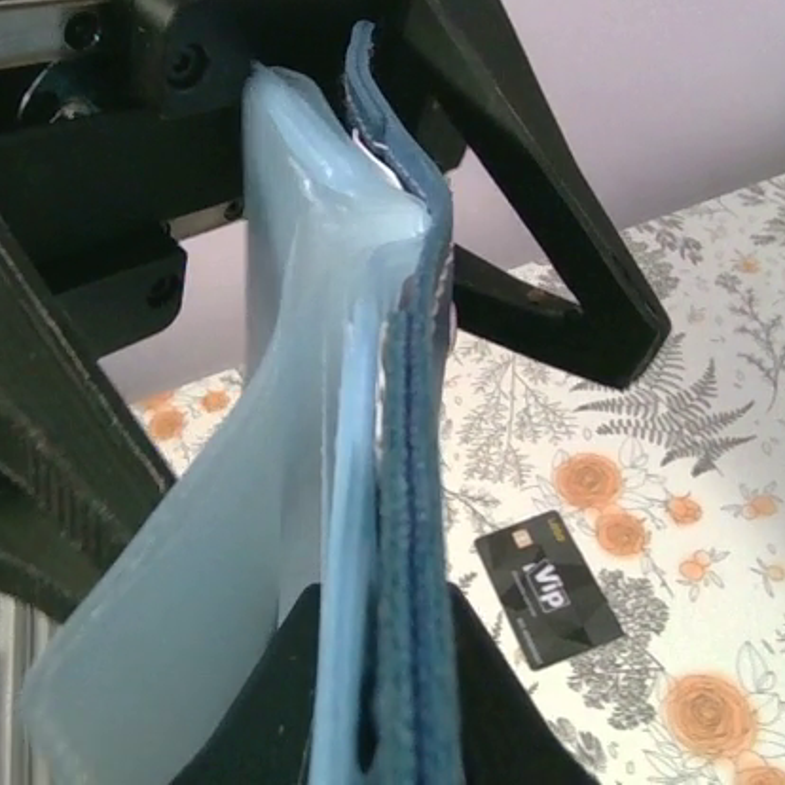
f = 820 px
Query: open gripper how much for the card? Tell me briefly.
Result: About 53 mm.
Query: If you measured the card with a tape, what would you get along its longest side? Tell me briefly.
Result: About 81 mm.
